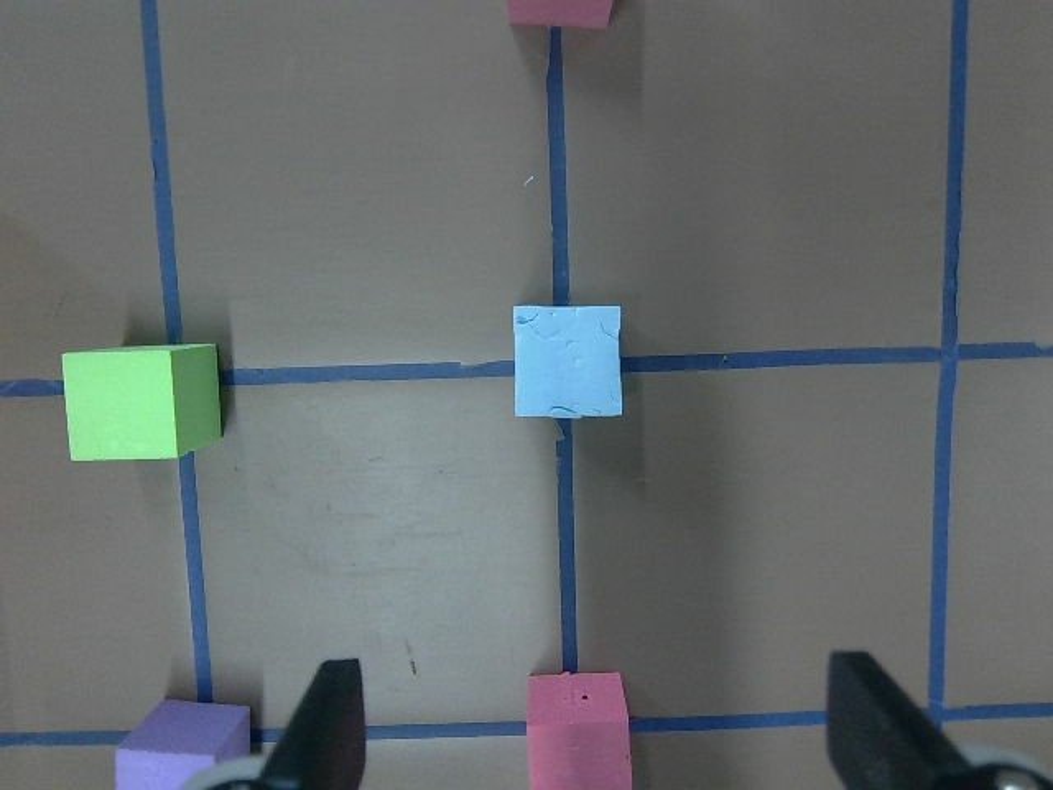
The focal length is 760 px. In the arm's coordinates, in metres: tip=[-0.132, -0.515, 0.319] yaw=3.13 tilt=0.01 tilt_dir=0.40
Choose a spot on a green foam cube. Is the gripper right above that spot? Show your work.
Green foam cube: at (142, 399)
Going straight down, the gripper lands at: (555, 433)
Offset right in the image ~ -0.224 m
Offset up in the image ~ 0.032 m
Image right, in the arm's axes = (cos(yaw), sin(yaw)) = (cos(3.13), sin(3.13)) = (-1.000, 0.012)
Image up, in the arm's axes = (-sin(yaw), cos(yaw)) = (-0.012, -1.000)
Move = offset right * image right + offset up * image up = -0.224 * (-1.000, 0.012) + 0.032 * (-0.012, -1.000) = (0.224, -0.035) m
Target = tip + move = (-0.132, -0.515) + (0.224, -0.035) = (0.092, -0.550) m
Length of the move = sqrt(0.224**2 + (-0.035)**2) = 0.227 m
Lined up (within 0.02 m)? 0.227 >= 0.02, so no
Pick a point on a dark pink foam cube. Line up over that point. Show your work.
Dark pink foam cube: at (581, 724)
Going straight down, the gripper lands at: (555, 433)
Offset right in the image ~ 0.012 m
Offset up in the image ~ -0.162 m
Image right, in the arm's axes = (cos(yaw), sin(yaw)) = (cos(3.13), sin(3.13)) = (-1.000, 0.012)
Image up, in the arm's axes = (-sin(yaw), cos(yaw)) = (-0.012, -1.000)
Move = offset right * image right + offset up * image up = 0.012 * (-1.000, 0.012) + (-0.162) * (-0.012, -1.000) = (-0.010, 0.162) m
Target = tip + move = (-0.132, -0.515) + (-0.010, 0.162) = (-0.142, -0.353) m
Length of the move = sqrt((-0.010)**2 + 0.162**2) = 0.162 m
Lined up before moving (within 0.02 m)? 0.162 >= 0.02, so no
